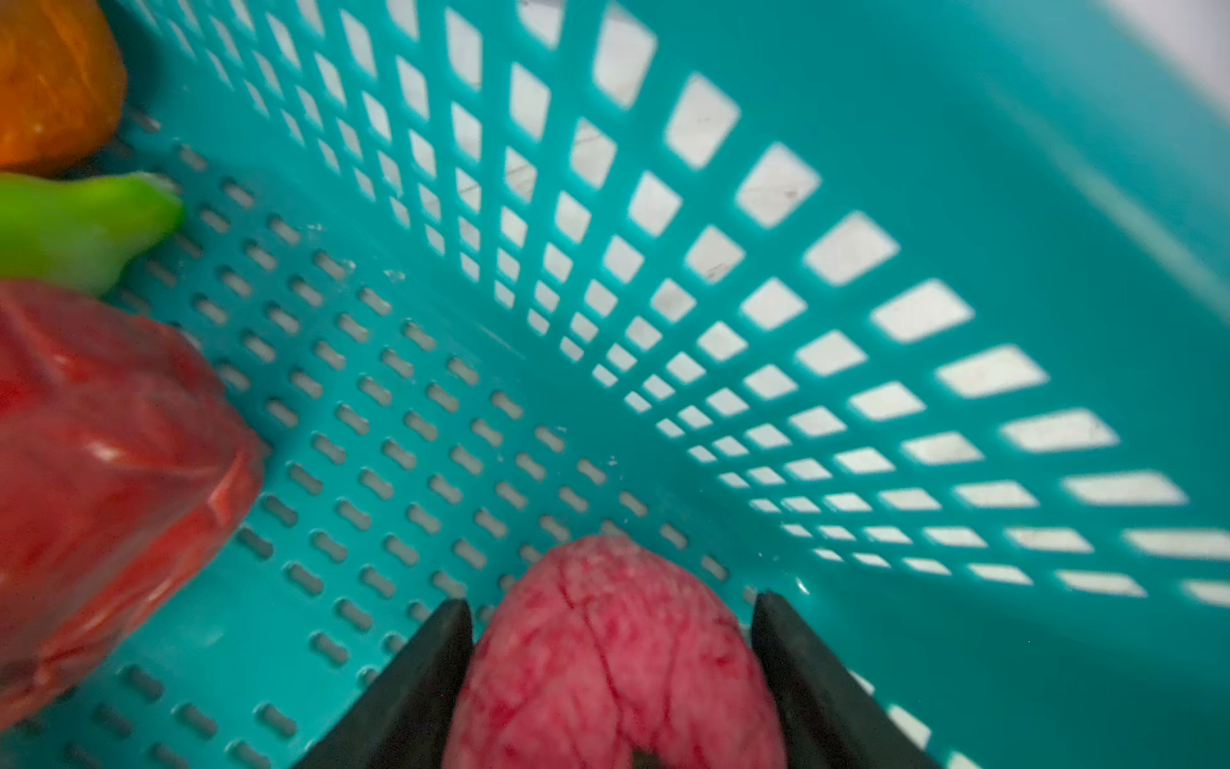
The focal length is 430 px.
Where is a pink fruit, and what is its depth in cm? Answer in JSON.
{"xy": [612, 663], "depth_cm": 6.9}
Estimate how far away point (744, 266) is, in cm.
6.7
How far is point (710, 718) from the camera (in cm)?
6.7
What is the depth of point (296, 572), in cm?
12.5
